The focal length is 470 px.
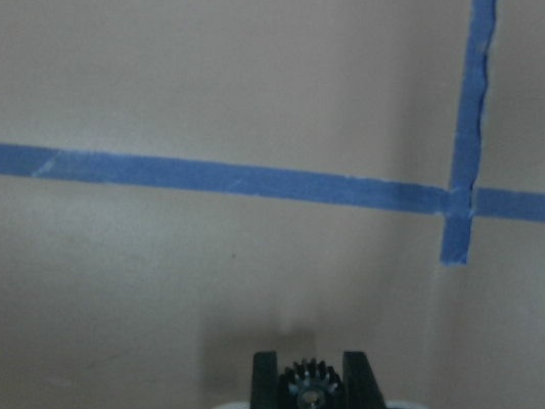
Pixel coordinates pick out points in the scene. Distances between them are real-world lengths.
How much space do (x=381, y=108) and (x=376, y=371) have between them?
9.6 centimetres

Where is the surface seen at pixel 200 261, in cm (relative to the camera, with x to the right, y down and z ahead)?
(-2.5, 2.0, 16.7)

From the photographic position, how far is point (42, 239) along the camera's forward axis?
6.39 inches

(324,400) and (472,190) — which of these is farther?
(472,190)

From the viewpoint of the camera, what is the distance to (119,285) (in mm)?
165

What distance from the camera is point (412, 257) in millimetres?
172

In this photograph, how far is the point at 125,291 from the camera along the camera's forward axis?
165 mm

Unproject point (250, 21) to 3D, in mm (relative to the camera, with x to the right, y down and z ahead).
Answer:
(-8, -63, 164)

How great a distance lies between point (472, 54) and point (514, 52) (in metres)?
0.016

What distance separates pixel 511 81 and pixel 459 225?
5.6 centimetres

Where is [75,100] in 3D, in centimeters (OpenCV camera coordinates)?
(-6.7, -3.5, 16.1)

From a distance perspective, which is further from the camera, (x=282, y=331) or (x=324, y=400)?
(x=282, y=331)

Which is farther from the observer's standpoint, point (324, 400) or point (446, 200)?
point (446, 200)

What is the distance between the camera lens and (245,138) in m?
0.166

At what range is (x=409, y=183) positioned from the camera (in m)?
0.171

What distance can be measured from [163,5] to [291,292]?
0.109 m

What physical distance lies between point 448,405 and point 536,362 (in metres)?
0.037

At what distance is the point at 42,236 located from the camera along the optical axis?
0.533ft

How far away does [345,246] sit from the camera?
17.0 centimetres

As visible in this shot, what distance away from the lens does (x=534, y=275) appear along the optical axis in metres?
0.176

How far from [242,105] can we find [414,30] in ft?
0.219
